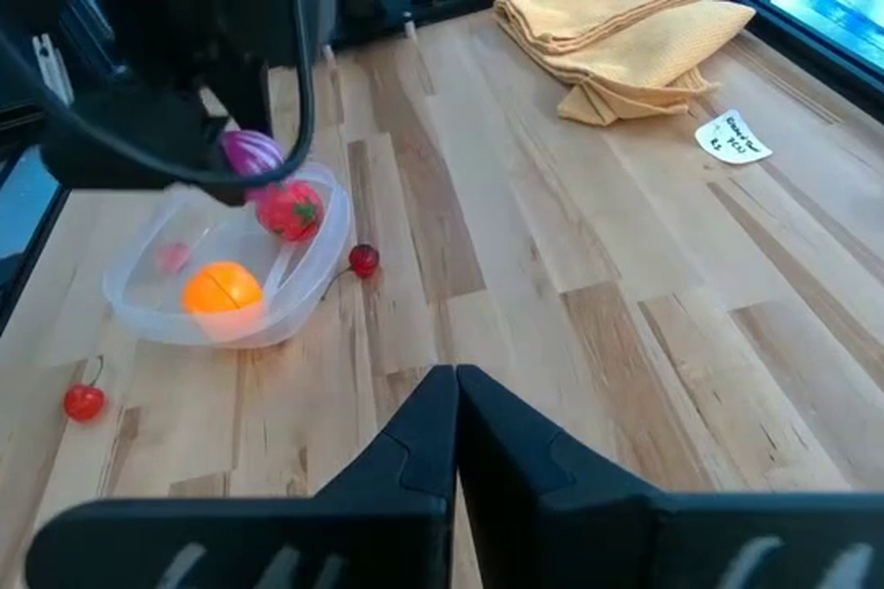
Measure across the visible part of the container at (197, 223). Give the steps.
True size ≈ 18.7 cm
Edge pixels: (103, 287), (345, 244)
Apparent size = √((345 − 103)² + (287 − 244)²) = 246 px
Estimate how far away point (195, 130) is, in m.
0.22
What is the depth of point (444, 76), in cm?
58.6
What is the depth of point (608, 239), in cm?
38.1
